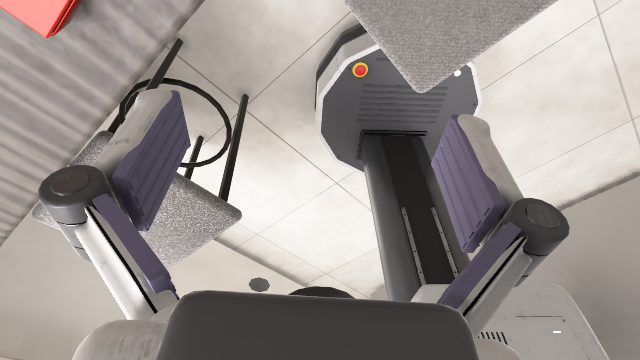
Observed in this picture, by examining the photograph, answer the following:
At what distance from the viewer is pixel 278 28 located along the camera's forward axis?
1238mm

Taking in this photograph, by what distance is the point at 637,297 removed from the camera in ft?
4.951

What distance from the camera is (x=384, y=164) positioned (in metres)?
1.127

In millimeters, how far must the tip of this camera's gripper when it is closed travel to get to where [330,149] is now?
1167

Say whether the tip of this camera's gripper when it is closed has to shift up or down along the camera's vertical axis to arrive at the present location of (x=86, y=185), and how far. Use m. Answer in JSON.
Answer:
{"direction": "down", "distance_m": 0.021}

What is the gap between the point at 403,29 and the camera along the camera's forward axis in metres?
0.619

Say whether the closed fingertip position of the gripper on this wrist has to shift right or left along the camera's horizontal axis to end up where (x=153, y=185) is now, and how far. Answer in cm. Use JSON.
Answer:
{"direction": "left", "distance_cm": 4.9}

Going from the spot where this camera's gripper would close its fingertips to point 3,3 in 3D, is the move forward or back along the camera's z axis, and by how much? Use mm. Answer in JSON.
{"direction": "forward", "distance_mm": 275}

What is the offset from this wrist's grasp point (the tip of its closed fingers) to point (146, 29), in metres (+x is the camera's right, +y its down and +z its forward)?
(-0.236, -0.187, 0.352)

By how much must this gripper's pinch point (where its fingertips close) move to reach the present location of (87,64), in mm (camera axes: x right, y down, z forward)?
(-338, -149, 384)

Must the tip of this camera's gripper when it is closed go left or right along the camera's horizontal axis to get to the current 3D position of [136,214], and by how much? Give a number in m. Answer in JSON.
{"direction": "left", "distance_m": 0.052}

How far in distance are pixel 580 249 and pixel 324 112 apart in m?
1.498

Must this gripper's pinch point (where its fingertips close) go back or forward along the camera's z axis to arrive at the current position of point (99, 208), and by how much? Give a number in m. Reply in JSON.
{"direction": "back", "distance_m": 0.050}

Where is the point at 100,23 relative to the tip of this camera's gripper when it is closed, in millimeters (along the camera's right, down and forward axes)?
(-295, -192, 344)

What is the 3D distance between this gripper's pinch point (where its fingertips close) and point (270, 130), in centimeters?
143.5

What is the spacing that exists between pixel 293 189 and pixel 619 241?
1.558 m

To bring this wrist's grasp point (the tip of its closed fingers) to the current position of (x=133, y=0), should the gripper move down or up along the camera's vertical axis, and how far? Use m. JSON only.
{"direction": "up", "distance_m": 0.214}

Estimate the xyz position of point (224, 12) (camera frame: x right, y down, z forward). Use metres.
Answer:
(-0.322, -0.564, 1.195)

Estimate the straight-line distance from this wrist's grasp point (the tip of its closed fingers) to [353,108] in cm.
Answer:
107.2

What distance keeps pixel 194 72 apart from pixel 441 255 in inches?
42.53
